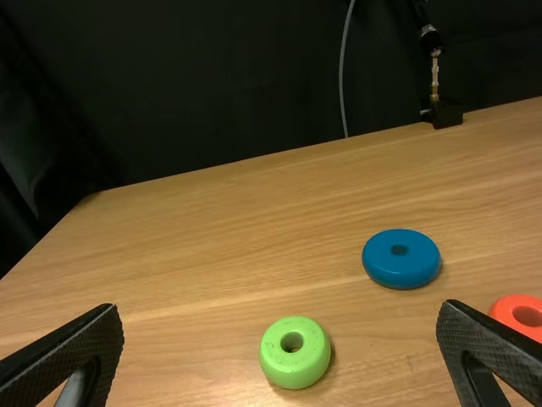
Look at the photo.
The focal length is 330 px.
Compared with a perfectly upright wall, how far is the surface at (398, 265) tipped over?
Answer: 87°.
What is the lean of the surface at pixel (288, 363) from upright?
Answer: 86°.
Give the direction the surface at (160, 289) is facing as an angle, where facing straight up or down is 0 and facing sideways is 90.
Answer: 0°.
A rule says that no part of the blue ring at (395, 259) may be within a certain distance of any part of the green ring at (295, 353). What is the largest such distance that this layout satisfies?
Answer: 0.071m.
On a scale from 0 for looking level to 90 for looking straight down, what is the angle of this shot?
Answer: 29°.
